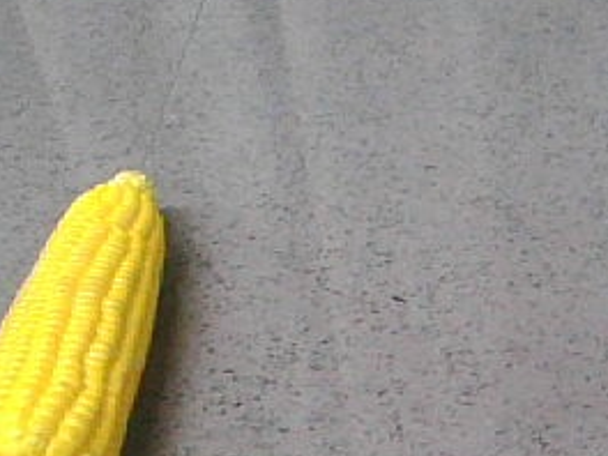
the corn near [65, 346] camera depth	14.7 inches.
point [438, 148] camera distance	20.9 inches.
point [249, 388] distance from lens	16.3 inches.
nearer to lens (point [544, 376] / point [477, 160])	Point [544, 376].
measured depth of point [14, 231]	20.3 inches.
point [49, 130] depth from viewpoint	23.2 inches.
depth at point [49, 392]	14.0 inches.
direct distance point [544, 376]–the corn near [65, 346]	6.4 inches.
